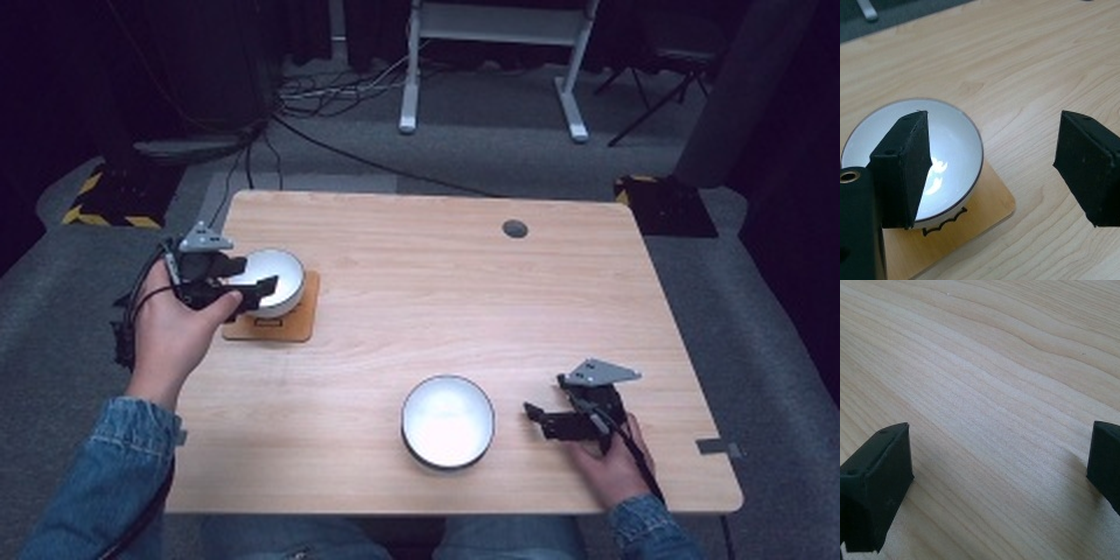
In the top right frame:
(1) Which one is deeper in the image, the spot at 1070,199 or the bowl seen at 953,145?
Solution: spot at 1070,199
(2) Which one is deeper in the image, the spot at 920,220 or the coaster seen at 988,204?
Solution: coaster seen at 988,204
(3) Which one is deeper in the image, the spot at 1048,28 or the spot at 939,84?
Solution: spot at 1048,28
(4) So how far away from us is the spot at 947,25 in this picture? I need it in millimetres. Number only.
Solution: 419
(5) distance camera the spot at 920,32
I need it in millimetres. Number only.
Solution: 407
(6) is the spot at 927,33 further away than 200 mm from cam
Return a boolean.
Solution: True
(7) How much distance lies between the coaster seen at 988,204 and the bowl seen at 953,145, point to point? I need it in millimetres. Number only.
Solution: 78
